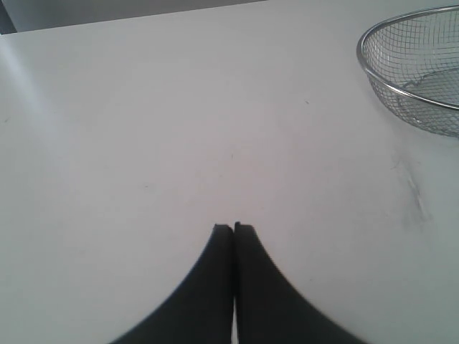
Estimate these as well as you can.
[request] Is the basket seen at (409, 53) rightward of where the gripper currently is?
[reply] yes
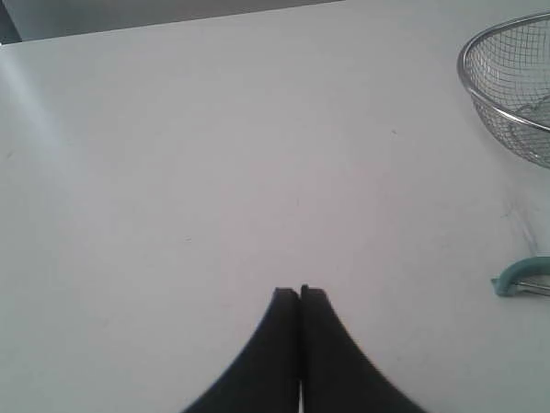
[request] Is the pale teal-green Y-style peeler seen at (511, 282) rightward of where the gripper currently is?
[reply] yes
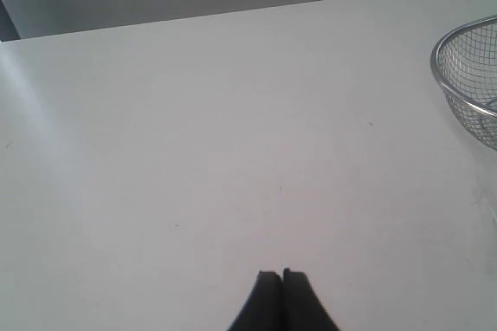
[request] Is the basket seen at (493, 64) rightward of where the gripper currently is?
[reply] yes
